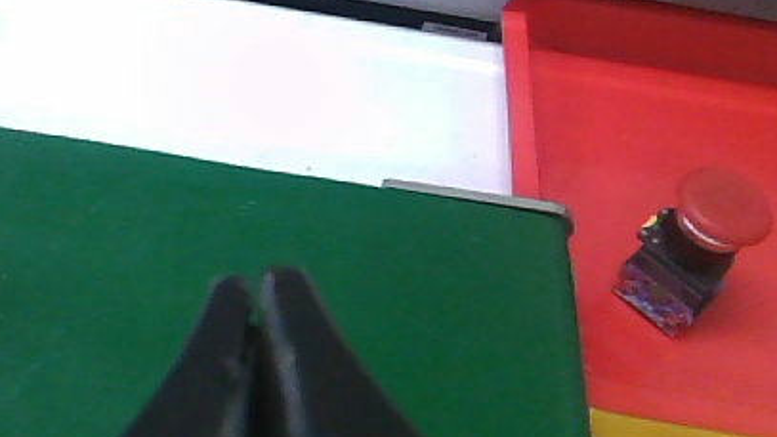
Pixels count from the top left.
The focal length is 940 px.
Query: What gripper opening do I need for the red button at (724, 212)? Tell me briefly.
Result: Close to 3.7 cm.
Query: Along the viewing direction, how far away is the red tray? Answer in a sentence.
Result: Its depth is about 53.1 cm.
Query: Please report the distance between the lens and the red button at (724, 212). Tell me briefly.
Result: 38.3 cm or so.
